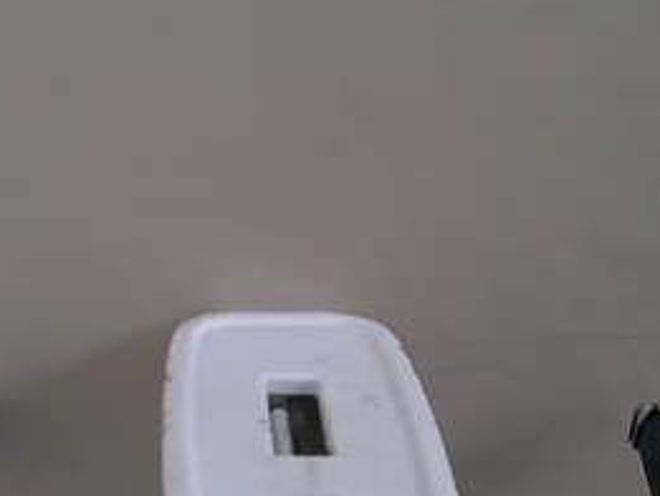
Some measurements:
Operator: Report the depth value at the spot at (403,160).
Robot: The depth is 102 millimeters.
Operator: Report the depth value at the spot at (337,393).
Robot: The depth is 94 millimeters.
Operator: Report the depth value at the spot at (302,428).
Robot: The depth is 92 millimeters.
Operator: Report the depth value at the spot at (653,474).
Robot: The depth is 99 millimeters.
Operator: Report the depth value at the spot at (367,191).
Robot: The depth is 102 millimeters.
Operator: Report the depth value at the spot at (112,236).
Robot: The depth is 101 millimeters.
